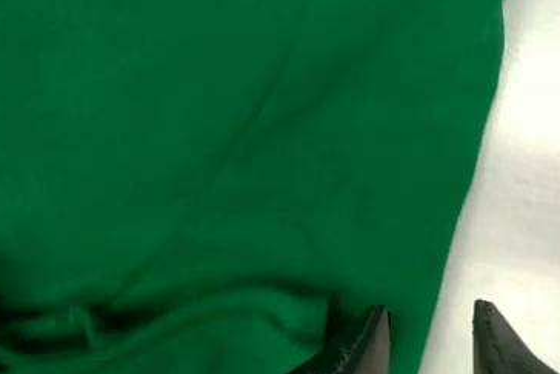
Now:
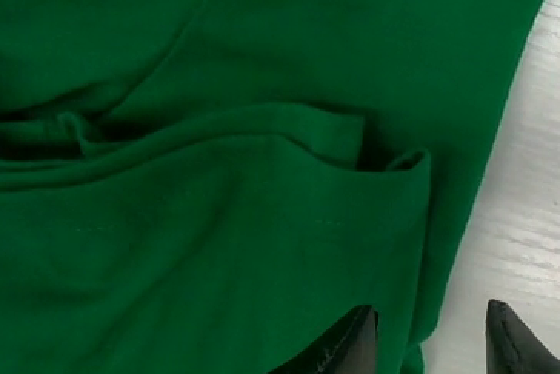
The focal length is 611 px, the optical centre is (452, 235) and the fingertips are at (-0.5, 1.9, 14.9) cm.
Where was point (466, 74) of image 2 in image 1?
[410, 252]
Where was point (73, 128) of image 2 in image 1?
[80, 320]
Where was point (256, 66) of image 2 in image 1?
[233, 261]
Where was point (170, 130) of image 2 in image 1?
[165, 318]
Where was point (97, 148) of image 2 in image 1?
[104, 339]
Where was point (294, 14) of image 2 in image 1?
[263, 218]
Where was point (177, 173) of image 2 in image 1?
[168, 353]
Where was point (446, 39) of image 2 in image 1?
[391, 227]
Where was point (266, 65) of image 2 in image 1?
[242, 259]
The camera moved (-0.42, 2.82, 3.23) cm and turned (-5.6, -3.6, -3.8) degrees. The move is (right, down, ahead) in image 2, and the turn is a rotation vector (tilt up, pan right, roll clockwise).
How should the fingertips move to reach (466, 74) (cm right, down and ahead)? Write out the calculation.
In image 1: (410, 252)
Lens distortion: small
Without the rotation = (410, 252) rotated by (5.6, 3.6, 3.8) degrees = (449, 191)
Disparity in y = 191 − 74 = 117 px
Pixels from centre = 191 − 235 = -44 px
Depth = (focal length × move down − pixels from centre × move ahead) ÷ disparity = (611 × 2.82 − (-44) × 3.23) ÷ 117 = (1723.02 − (-142.12)) ÷ 117 = 1865.14 ÷ 117 = 15.9 cm
Right of the camera = (x − centre x) × depth ÷ focal length = (466 − 452) × 15.9 ÷ 611 = 0.4 cm
Down from the camera = (y − centre y) × depth ÷ focal length = (74 − 235) × 15.9 ÷ 611 = -4.2 cm
Offset = (right, down, depth) − fingertips = (0.4, -4.2, 15.9) − (-0.5, 1.9, 14.9) = (0.9, -6.1, 1.0) cm
Is that point where the fingertips would close? no
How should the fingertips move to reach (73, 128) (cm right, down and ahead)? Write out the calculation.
In image 1: (80, 320)
Lens distortion: small
Without the rotation = (80, 320) rotated by (5.6, 3.6, 3.8) degrees = (130, 235)
Disparity in y = 235 − 128 = 107 px
Pixels from centre = 235 − 235 = 0 px
Depth = (focal length × move down − pixels from centre × move ahead) ÷ disparity = (611 × 2.82 − 0 × 3.23) ÷ 107 = (1723.02 − 0) ÷ 107 = 1723.02 ÷ 107 = 16.1 cm
Right of the camera = (x − centre x) × depth ÷ focal length = (73 − 452) × 16.1 ÷ 611 = -10.0 cm
Down from the camera = (y − centre y) × depth ÷ focal length = (128 − 235) × 16.1 ÷ 611 = -2.8 cm
Offset = (right, down, depth) − fingertips = (-10.0, -2.8, 16.1) − (-0.5, 1.9, 14.9) = (-9.5, -4.7, 1.2) cm
Is that point where the fingertips would close? no
